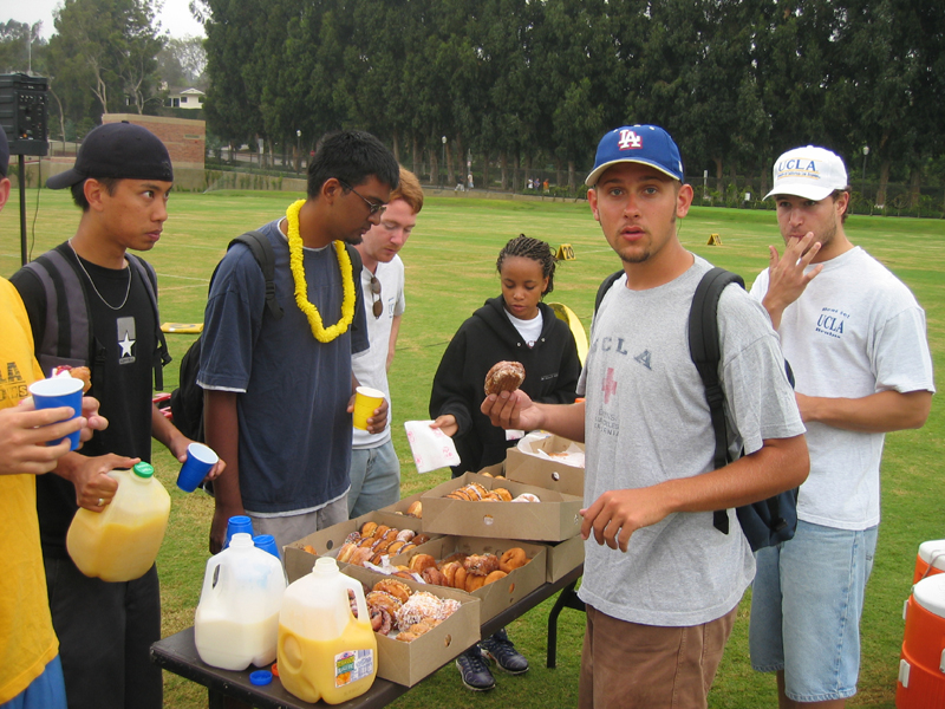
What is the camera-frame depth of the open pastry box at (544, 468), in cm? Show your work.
Edge pixels: (506, 451), (584, 470)
Real span parallel to the image plane ≈ 35.6 cm
Span in the image = sqrt((584 - 506)^2 + (470 - 451)^2) = 80 px
Focal length ≈ 800 px
Distance from the camera = focal length * real span / span in the image = 800 * 35.6 / 80 = 356.0 cm
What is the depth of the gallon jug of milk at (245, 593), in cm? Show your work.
Edge pixels: (247, 533), (229, 670)
Real span parallel to the image plane ≈ 39.4 cm
Span in the image = sqrt((247 - 229)^2 + (670 - 533)^2) = 138 px
Distance from the camera = focal length * real span / span in the image = 800 * 39.4 / 138 = 228.4 cm
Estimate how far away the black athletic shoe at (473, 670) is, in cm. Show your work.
Edge pixels: (472, 646), (488, 690)
Real span parallel to the image plane ≈ 23.8 cm
Span in the image = sqrt((488 - 472)^2 + (690 - 646)^2) = 47 px
Distance from the camera = focal length * real span / span in the image = 800 * 23.8 / 47 = 405.1 cm
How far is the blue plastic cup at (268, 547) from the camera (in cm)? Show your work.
Edge pixels: (252, 539), (279, 553)
Real span parallel to the image plane ≈ 9.5 cm
Span in the image = sqrt((279 - 252)^2 + (553 - 539)^2) = 30 px
Distance from the camera = focal length * real span / span in the image = 800 * 9.5 / 30 = 253.3 cm
